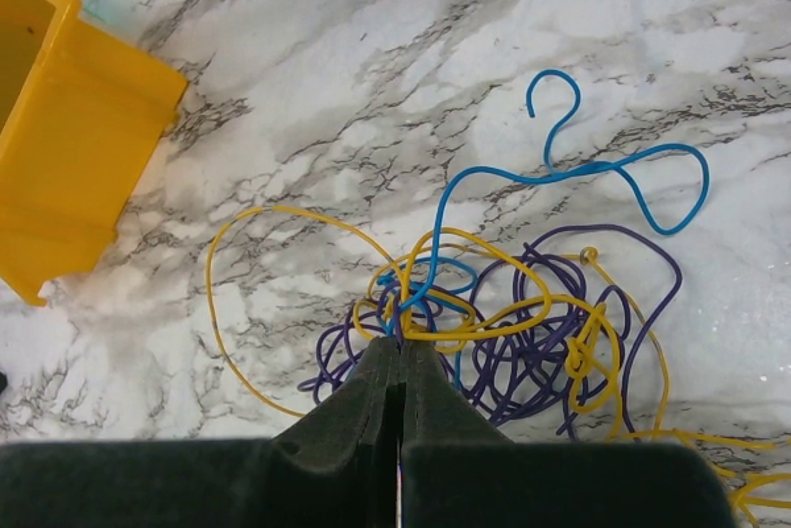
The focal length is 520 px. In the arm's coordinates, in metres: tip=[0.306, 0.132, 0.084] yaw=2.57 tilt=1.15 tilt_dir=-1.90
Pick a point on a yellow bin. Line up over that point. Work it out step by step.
Yellow bin: at (88, 102)
Spot straight below the gripper: (480, 362)
Error right in the image ≈ -0.219 m
Error up in the image ≈ 0.153 m
Image right, in the arm's axes = (cos(yaw), sin(yaw)) = (cos(2.57), sin(2.57)) = (-0.841, 0.541)
Image up, in the arm's axes = (-sin(yaw), cos(yaw)) = (-0.541, -0.841)
Move = error right × image right + error up × image up = -0.219 × (-0.841, 0.541) + 0.153 × (-0.541, -0.841) = (0.101, -0.247) m
Goal = tip + move = (0.306, 0.132) + (0.101, -0.247) = (0.407, -0.115) m
Distance to move = √(0.101² + (-0.247)²) = 0.267 m
Already lined up (within 0.02 m)? 0.267 ≥ 0.02, so no
